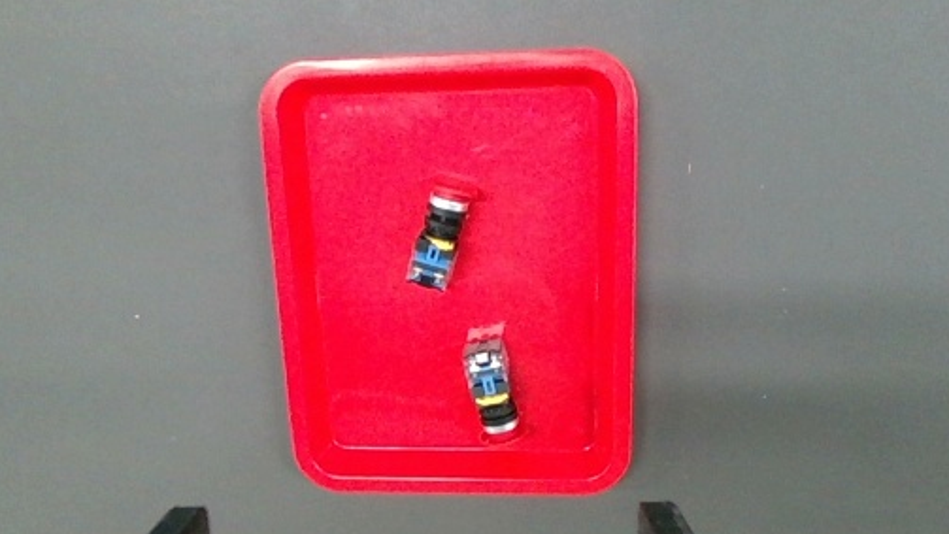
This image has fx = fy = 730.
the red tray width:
267mm
